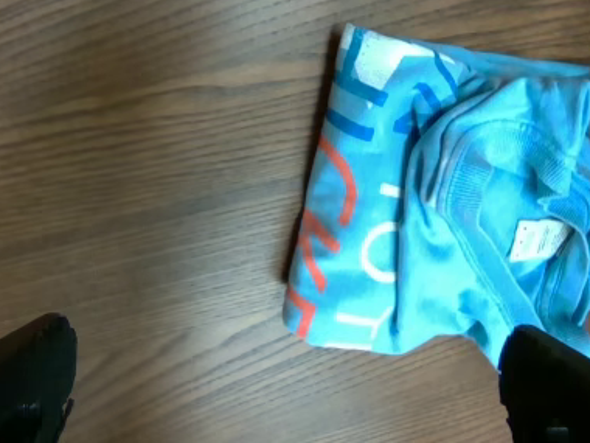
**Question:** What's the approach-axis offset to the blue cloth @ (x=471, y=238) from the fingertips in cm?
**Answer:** 17.9 cm

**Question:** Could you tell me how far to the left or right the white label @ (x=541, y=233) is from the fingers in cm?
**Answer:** Right by 15.7 cm

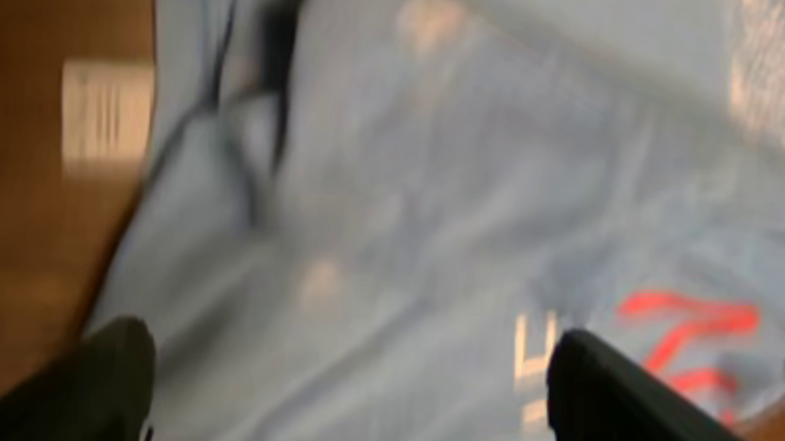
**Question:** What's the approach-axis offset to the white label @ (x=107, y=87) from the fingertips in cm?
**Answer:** 9.1 cm

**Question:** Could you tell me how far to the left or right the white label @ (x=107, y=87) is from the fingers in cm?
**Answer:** Left by 6.8 cm

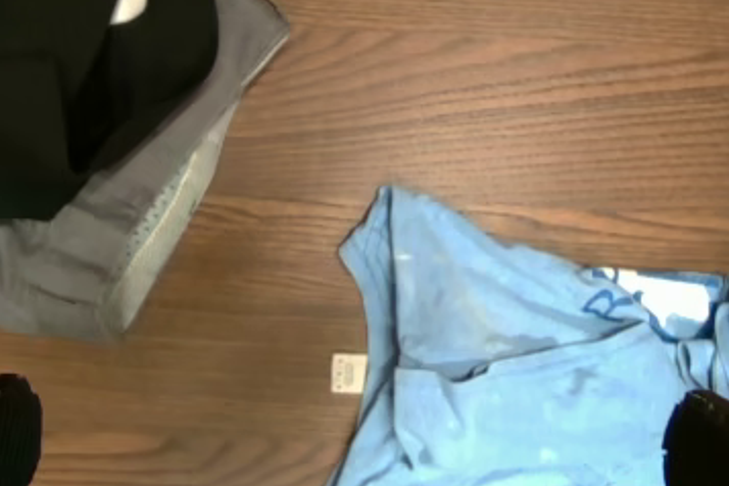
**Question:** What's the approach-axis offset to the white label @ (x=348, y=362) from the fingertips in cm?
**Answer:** 27.9 cm

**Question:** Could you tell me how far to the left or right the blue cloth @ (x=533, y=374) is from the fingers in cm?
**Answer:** Right by 11.3 cm

